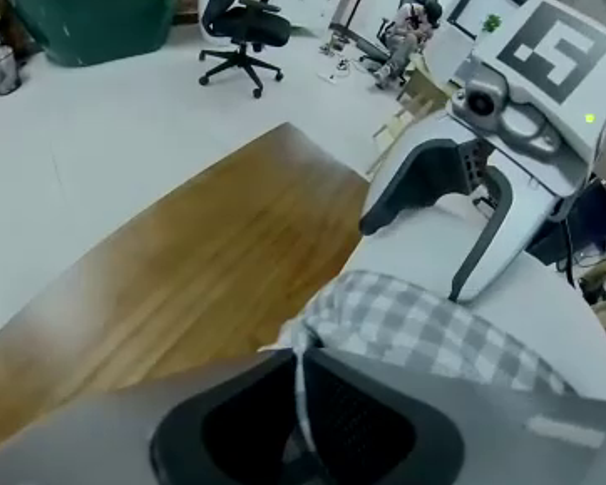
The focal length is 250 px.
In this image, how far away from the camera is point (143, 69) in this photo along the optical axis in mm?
1389

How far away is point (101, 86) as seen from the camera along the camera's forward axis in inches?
47.08

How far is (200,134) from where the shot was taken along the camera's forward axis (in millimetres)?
1287

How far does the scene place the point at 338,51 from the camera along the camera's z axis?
2.730 meters

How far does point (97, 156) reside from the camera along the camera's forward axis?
1005 mm

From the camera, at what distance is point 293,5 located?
2.205m

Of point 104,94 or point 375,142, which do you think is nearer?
point 104,94

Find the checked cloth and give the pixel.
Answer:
[426,328]

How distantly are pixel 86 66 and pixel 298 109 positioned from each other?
162.8 centimetres

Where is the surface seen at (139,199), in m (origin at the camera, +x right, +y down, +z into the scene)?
(-0.717, -0.182, 0.990)

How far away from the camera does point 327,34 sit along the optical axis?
292.4 centimetres

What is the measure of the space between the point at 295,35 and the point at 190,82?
187.5cm

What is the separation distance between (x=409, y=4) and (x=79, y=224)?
370.4 centimetres

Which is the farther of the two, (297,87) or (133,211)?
(297,87)

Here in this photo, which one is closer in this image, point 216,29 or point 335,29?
point 216,29

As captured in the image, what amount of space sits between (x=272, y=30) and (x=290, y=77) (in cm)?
61.3

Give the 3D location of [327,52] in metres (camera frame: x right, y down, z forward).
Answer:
(0.300, -2.251, 2.561)

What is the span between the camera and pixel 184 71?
1.522m
